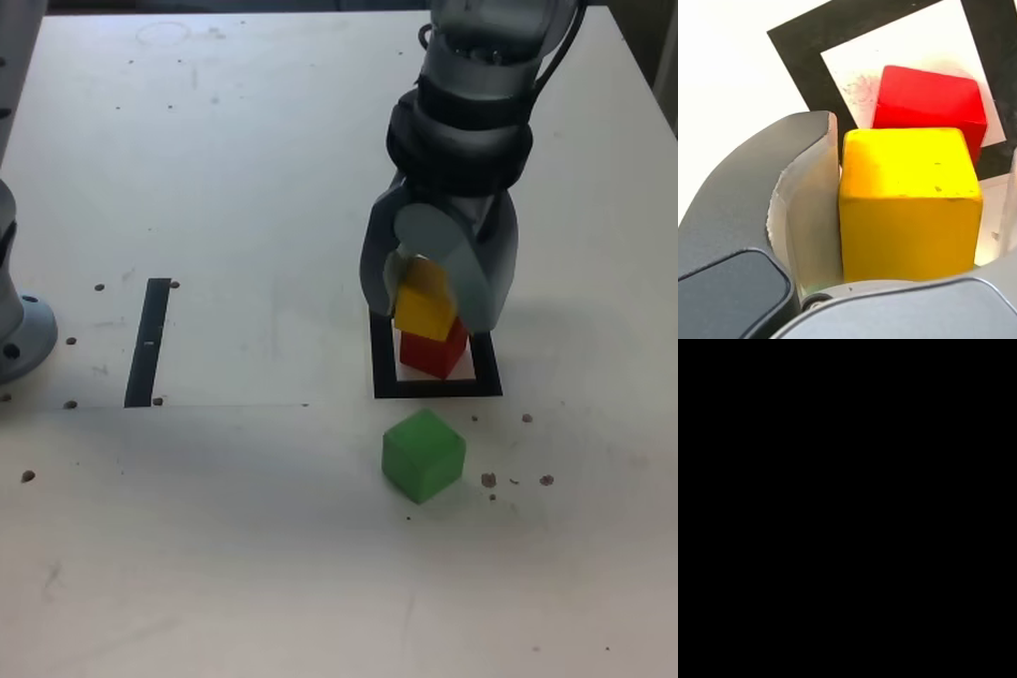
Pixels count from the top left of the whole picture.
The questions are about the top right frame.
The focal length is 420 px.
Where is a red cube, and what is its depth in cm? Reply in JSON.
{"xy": [930, 101], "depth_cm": 15.7}
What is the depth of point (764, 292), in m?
0.066
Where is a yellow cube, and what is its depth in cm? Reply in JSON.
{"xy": [909, 203], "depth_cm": 11.1}
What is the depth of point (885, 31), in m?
0.175
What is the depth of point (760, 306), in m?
0.065
